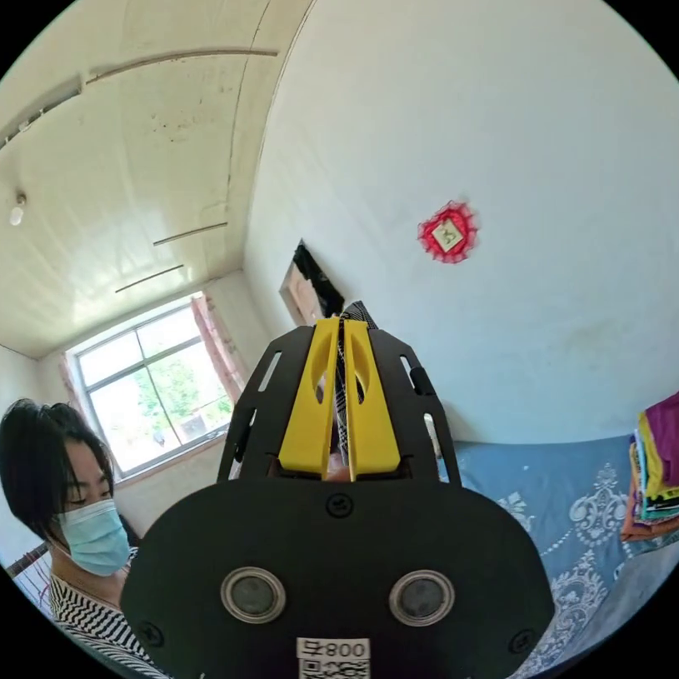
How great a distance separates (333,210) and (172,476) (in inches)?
179.59

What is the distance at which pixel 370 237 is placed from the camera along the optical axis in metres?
1.339

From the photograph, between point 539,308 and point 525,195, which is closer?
point 525,195

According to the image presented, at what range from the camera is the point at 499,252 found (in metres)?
0.806

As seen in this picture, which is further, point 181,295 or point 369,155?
point 181,295

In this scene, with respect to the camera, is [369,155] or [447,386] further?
[447,386]

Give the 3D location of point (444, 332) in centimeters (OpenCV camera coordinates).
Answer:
(58.8, -3.7, 123.1)

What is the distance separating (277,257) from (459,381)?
7.210 ft

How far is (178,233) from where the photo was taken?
85.92 inches

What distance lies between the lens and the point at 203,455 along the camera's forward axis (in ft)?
10.913

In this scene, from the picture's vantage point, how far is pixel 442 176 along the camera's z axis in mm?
824

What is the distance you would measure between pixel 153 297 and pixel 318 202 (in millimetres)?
3409

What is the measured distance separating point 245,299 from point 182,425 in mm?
2499

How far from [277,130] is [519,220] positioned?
194.4cm

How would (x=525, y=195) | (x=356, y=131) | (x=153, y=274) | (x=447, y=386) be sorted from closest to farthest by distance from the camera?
(x=525, y=195) < (x=356, y=131) < (x=447, y=386) < (x=153, y=274)

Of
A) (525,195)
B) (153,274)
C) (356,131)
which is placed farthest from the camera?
(153,274)

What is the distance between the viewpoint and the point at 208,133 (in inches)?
47.96

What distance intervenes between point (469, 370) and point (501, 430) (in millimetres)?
445

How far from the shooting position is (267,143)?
161.8 cm

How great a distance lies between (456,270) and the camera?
39.86 inches

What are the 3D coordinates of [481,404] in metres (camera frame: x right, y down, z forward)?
(0.836, 0.393, 1.212)

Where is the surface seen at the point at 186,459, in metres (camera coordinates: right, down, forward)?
(-2.616, 2.104, 3.215)

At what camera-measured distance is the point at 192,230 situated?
227.4 cm
